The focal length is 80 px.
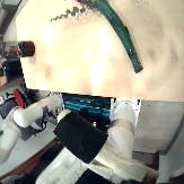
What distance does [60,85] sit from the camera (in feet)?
1.552

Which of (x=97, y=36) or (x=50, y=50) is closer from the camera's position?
(x=97, y=36)

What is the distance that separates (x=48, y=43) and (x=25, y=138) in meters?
1.615

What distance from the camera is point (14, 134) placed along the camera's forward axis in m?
0.277

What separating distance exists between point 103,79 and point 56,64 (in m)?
0.268

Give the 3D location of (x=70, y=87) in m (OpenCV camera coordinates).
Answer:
(-0.113, -0.024, 0.447)

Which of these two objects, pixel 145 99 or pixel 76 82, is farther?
pixel 76 82

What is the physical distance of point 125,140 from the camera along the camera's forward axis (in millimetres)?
215

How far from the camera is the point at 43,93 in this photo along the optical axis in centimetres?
185.4

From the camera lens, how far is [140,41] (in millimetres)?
252

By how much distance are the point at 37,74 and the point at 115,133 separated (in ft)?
1.990

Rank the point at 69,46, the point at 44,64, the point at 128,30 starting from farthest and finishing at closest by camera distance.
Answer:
the point at 44,64 > the point at 69,46 > the point at 128,30

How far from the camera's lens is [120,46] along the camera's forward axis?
287 mm

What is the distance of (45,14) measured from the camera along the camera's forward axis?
32.7cm

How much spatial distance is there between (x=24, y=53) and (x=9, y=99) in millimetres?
2144

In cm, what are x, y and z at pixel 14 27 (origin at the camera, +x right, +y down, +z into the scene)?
(-232.2, -208.5, 147.2)

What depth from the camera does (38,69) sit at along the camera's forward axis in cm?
51.1

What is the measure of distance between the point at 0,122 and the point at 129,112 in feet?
8.656

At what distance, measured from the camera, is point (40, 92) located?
1906 millimetres

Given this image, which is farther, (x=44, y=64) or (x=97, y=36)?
(x=44, y=64)

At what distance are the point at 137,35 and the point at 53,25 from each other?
40.4 cm

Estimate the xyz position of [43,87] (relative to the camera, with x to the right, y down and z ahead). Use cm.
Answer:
(-35.3, -3.0, 55.6)

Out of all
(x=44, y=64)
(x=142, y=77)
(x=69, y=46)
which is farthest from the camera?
(x=44, y=64)
